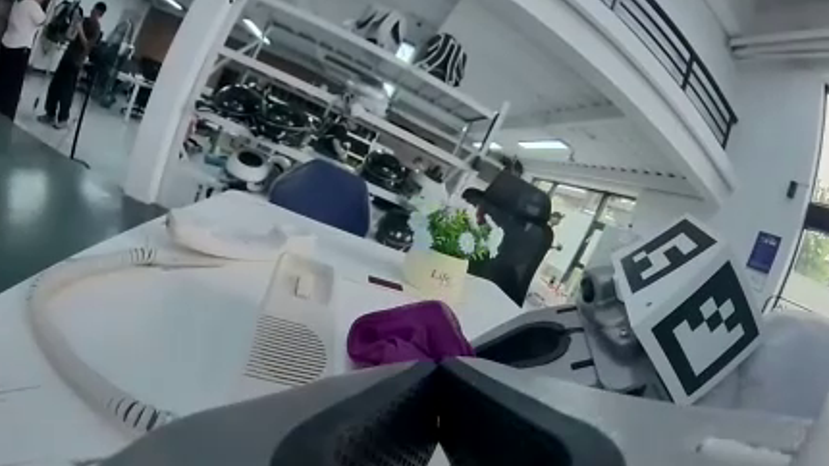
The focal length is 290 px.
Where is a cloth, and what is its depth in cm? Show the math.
Location: (407, 336)
Opposite edges: (346, 339), (462, 327)
Span in the image = sqrt((462 - 346)^2 + (339 - 327)^2) = 117 px
Physical span ≈ 8.1 cm
Depth = focal length * physical span / span in the image = 290 * 8.1 / 117 = 20.1 cm
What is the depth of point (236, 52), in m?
1.548
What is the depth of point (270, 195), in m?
1.096
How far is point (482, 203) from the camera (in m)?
1.330
